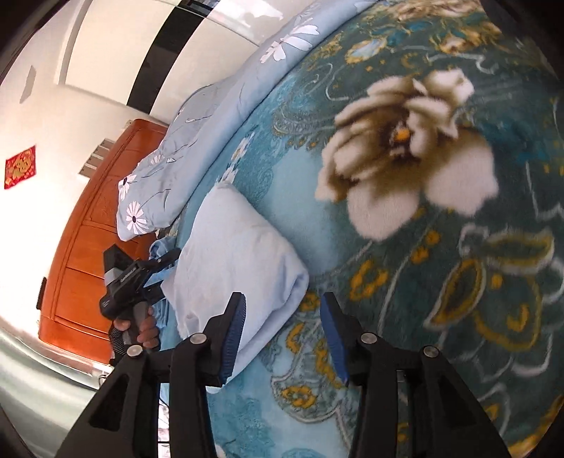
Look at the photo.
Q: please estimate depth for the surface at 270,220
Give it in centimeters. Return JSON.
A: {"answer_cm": 22.7}
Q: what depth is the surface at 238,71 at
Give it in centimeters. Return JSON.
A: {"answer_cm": 105.6}
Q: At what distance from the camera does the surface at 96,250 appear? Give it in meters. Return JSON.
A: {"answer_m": 0.824}
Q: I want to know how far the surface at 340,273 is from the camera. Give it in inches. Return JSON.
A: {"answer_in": 5.3}
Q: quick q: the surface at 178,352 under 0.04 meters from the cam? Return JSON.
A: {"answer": false}
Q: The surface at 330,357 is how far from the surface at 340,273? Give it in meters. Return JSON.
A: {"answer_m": 0.054}
